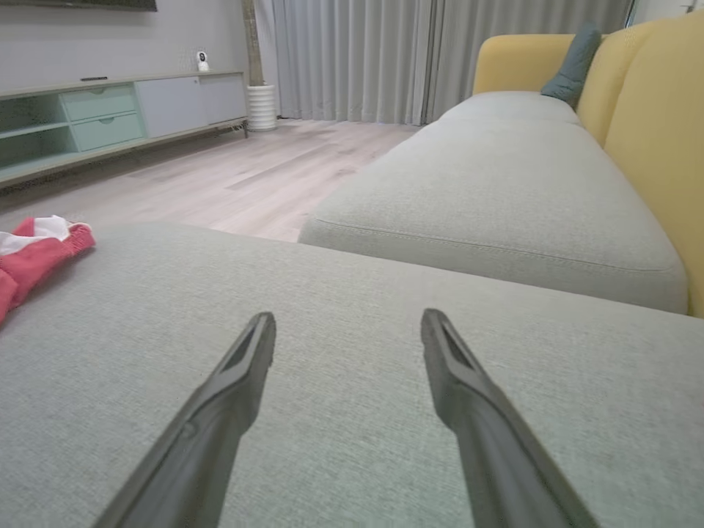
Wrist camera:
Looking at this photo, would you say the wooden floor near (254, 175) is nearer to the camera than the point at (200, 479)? no
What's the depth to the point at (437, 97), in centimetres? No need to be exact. The camera is 348 cm from the point at (437, 97).
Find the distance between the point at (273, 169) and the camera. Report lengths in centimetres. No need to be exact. 221 cm, roughly.
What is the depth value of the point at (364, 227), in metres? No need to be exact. I'd say 0.56 m.
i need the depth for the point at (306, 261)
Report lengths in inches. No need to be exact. 15 in from the camera.
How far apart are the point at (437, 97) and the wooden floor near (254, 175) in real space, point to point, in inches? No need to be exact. The distance is about 86 in.
